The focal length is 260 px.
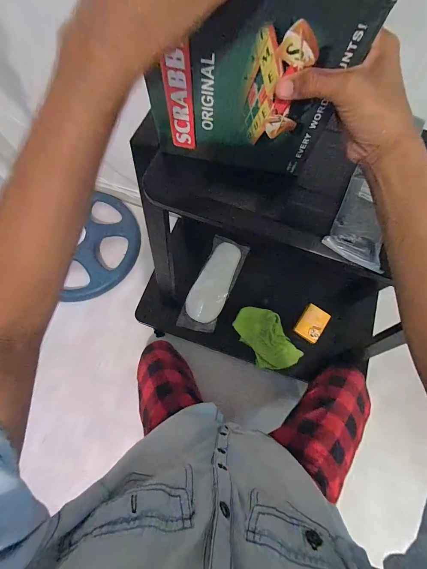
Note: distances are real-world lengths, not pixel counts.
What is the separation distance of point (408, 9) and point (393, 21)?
0.019 metres

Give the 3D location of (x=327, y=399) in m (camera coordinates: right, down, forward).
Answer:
(0.255, 0.256, 0.575)

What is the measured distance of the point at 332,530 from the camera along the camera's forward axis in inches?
9.51

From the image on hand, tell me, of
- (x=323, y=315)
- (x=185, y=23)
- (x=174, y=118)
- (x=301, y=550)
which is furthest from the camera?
(x=323, y=315)

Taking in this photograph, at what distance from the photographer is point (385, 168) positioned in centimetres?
21.6

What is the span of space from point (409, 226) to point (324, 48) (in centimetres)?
15.3

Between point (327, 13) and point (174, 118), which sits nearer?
point (327, 13)

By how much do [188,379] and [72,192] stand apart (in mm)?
557

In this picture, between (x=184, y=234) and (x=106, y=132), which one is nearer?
(x=106, y=132)

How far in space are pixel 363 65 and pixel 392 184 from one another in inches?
3.64

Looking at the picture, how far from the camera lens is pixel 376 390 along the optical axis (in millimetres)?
689

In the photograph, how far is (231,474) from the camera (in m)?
0.298

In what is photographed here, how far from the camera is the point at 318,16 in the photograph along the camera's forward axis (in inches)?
6.90

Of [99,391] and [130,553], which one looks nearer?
[130,553]

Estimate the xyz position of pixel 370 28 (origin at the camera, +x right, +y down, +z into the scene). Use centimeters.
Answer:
(10.7, -17.4, 17.6)

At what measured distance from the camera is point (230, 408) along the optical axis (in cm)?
68.3

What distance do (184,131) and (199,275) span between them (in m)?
0.521

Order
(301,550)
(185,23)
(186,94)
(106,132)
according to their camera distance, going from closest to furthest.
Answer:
(185,23)
(106,132)
(301,550)
(186,94)

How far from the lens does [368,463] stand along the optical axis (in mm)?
659

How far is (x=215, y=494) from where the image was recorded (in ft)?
0.815

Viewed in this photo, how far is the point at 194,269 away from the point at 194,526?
25.00 inches

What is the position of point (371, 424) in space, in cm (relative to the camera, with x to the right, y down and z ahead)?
(41.7, 37.1, 68.1)

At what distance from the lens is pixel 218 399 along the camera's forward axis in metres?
0.694
